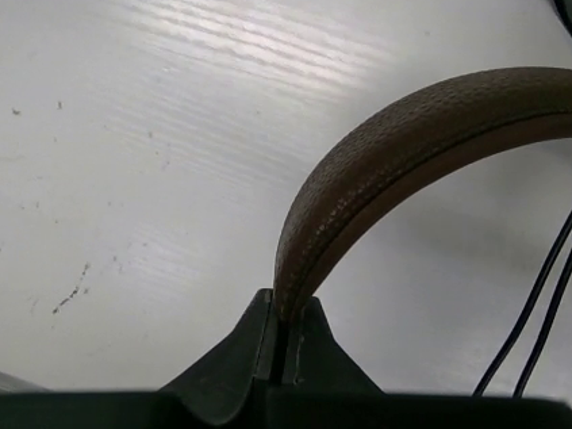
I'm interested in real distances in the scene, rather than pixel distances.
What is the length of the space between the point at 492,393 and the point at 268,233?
153mm

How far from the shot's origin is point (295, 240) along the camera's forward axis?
0.372 feet

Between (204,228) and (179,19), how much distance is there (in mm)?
106

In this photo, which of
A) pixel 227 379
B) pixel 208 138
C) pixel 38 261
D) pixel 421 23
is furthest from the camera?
pixel 38 261

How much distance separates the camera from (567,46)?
0.805 ft

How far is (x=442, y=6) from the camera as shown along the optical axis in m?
0.251

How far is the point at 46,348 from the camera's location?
32.4 centimetres

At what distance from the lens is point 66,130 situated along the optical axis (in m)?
0.293

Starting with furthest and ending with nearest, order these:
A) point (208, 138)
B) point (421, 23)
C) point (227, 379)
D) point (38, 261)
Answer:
point (38, 261) > point (208, 138) > point (421, 23) > point (227, 379)

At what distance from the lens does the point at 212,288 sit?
29.8 cm

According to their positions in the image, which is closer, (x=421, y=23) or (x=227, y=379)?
(x=227, y=379)

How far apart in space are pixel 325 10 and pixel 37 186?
182 mm

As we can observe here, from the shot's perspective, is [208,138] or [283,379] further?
[208,138]

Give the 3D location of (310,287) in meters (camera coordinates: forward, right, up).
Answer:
(0.114, 0.005, -0.016)

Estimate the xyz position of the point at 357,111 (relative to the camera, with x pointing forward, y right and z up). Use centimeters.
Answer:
(26.6, 3.6, 5.1)

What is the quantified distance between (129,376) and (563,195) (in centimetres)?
26.3

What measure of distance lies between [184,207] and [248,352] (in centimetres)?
20.2

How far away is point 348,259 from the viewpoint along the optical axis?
0.282 m

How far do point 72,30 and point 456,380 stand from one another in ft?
0.907

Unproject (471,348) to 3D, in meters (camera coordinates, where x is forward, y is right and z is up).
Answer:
(0.282, 0.101, -0.073)

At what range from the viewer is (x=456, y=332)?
281mm

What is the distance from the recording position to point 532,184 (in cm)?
26.0
